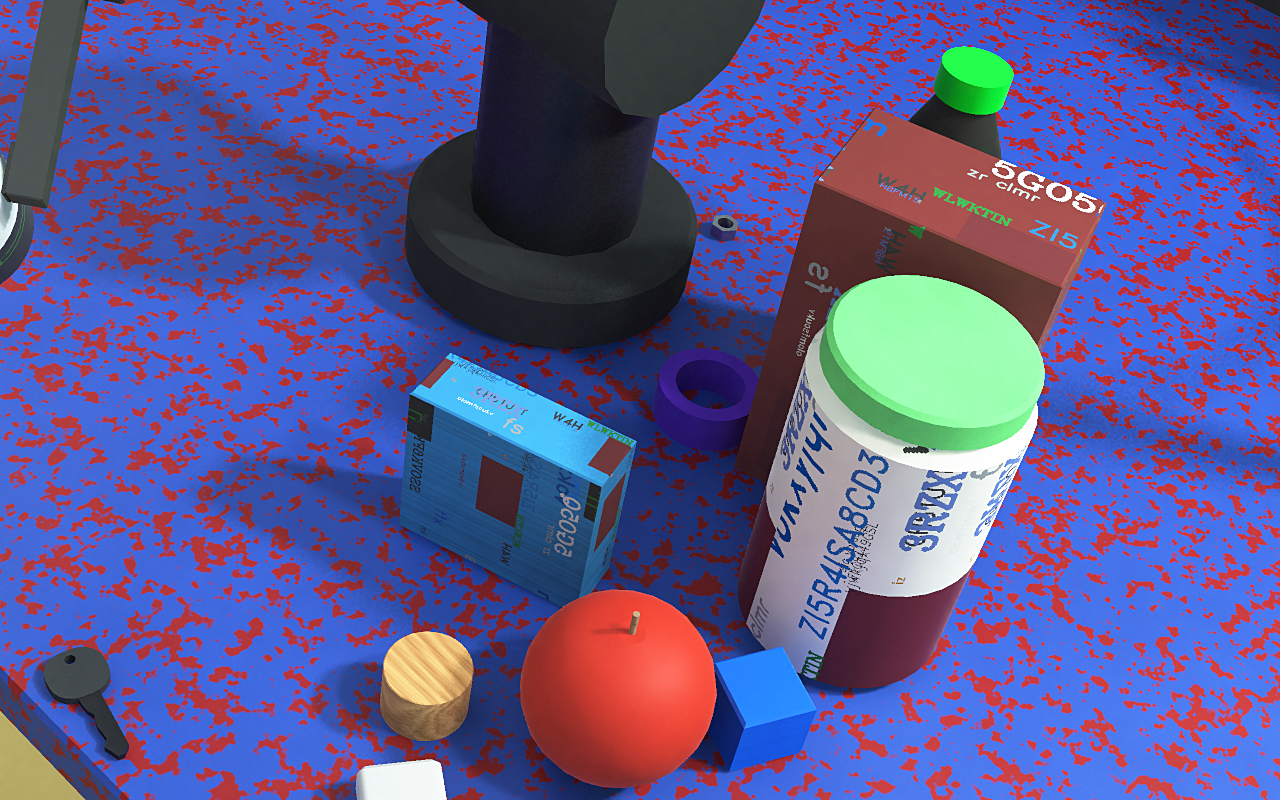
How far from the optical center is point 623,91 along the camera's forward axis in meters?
0.673

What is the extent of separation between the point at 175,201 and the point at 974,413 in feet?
1.421

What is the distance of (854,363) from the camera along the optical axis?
564 millimetres

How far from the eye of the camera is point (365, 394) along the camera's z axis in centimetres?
73.0

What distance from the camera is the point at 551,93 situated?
27.75 inches

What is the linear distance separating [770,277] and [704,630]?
23.4 centimetres

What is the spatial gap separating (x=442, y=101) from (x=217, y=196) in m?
0.147

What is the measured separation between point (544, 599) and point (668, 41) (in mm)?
233

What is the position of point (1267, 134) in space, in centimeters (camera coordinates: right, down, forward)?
(38.5, -16.3, 101.2)

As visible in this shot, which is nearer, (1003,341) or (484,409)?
(1003,341)

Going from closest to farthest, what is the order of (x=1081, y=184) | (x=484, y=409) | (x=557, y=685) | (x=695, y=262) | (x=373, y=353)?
(x=557, y=685), (x=484, y=409), (x=373, y=353), (x=695, y=262), (x=1081, y=184)

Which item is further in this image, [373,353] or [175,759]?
[373,353]

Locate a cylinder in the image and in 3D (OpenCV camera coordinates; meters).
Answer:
(426,686), at (-0.077, 0.104, 0.596)

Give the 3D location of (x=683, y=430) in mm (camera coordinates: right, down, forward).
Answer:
(19, 14, 733)

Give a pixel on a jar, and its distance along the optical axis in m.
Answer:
(888,477), 0.568 m

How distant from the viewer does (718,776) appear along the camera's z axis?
2.019 ft

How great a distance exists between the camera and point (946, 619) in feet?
2.118

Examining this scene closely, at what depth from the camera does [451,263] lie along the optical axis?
0.754 m

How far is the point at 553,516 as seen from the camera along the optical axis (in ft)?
2.067
